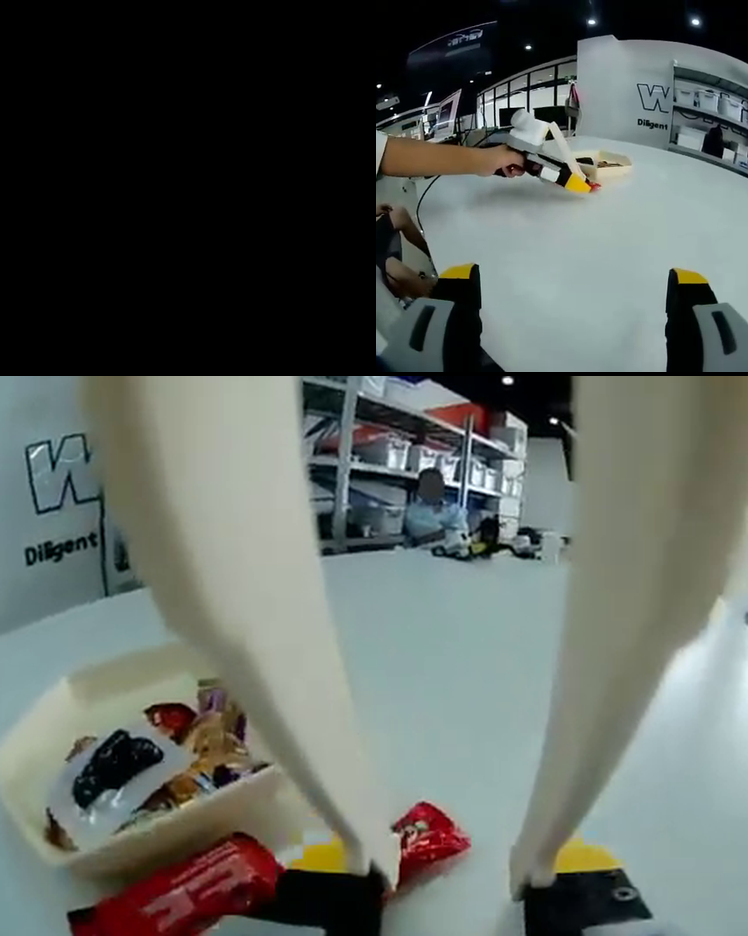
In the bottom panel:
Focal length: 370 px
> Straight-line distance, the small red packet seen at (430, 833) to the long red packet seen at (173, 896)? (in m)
About 0.097m
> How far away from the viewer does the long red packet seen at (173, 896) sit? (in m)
About 0.089m
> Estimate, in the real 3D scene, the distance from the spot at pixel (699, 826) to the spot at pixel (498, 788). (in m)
About 0.112m
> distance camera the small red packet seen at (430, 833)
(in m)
About 0.126m
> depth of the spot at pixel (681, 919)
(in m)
About 0.075m
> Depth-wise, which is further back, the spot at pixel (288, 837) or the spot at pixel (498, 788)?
The spot at pixel (498, 788)
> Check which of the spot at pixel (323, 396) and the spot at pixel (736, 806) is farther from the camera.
The spot at pixel (323, 396)
